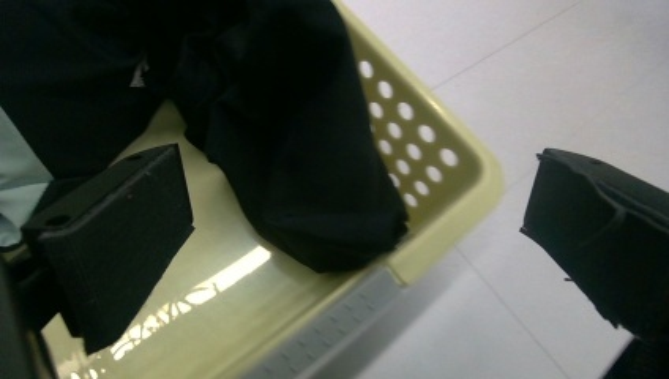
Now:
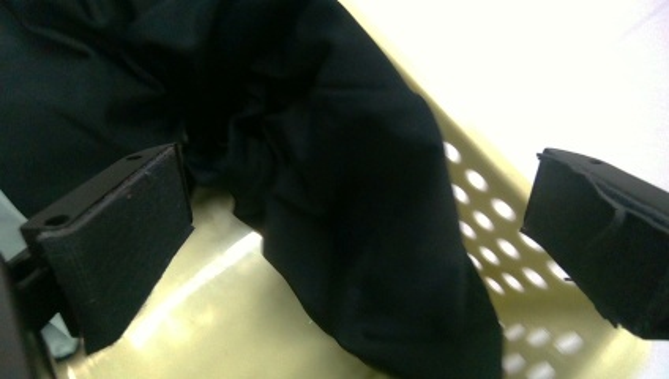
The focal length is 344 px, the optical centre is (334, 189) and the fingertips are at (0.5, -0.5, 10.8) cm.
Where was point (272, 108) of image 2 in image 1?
[220, 30]
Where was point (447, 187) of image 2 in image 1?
[353, 73]
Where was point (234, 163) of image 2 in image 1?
[184, 74]
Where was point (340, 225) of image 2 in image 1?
[271, 121]
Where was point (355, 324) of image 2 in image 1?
[279, 207]
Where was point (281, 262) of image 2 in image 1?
[220, 159]
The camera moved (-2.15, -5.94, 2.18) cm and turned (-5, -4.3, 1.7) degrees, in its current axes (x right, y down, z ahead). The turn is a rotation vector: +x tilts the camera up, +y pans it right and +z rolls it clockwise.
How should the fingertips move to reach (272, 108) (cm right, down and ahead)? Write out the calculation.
In image 1: (220, 30)
Lens distortion: small
Without the rotation = (220, 30) rotated by (5, 4.3, -1.7) degrees = (238, -1)
Parallax in y = -1 - 108 = -109 px
Pixels from centre = -1 - 189 = -190 px
Depth = (focal length × move down - pixels from centre × move ahead) / parallax = (344 × (-5.94) - (-190) × 2.18) / (-109) = (-2043.36 - (-414.2)) / (-109) = -1629.16 / (-109) = 14.9 cm
Right of the camera = (x - centre x) × depth / focal length = (272 - 334) × 14.9 / 344 = -2.7 cm
Down from the camera = (y - centre y) × depth / focal length = (108 - 189) × 14.9 / 344 = -3.5 cm
From the fingertips = (right, down, depth) - fingertips = (-2.7, -3.5, 14.9) - (0.5, -0.5, 10.8) = (-3.2, -3.0, 4.1) cm
Would closing now pinch that exact spot? no
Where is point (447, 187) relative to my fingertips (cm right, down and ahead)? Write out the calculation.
In image 1: (353, 73)
Lens distortion: small
Without the rotation = (353, 73) rotated by (5, 4.3, -1.7) degrees = (376, 37)
Parallax in y = 37 - 187 = -150 px
Pixels from centre = 37 - 189 = -152 px
Depth = (focal length × move down - pixels from centre × move ahead) / parallax = (344 × (-5.94) - (-152) × 2.18) / (-150) = (-2043.36 - (-331.36)) / (-150) = -1712 / (-150) = 11.4 cm
Right of the camera = (x - centre x) × depth / focal length = (447 - 334) × 11.4 / 344 = 3.7 cm
Down from the camera = (y - centre y) × depth / focal length = (187 - 189) × 11.4 / 344 = -0.1 cm
From the fingertips = (right, down, depth) - fingertips = (3.7, -0.1, 11.4) - (0.5, -0.5, 10.8) = (3.2, 0.4, 0.6) cm
Would closing now pinch that exact spot? maybe
